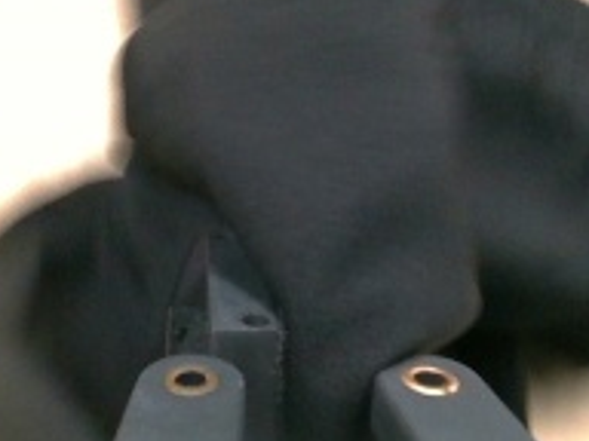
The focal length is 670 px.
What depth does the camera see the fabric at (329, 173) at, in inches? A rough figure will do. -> approximately 4 in
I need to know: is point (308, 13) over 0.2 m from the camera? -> no
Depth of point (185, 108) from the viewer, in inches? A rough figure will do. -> approximately 5 in
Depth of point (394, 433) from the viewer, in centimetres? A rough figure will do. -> approximately 7 cm
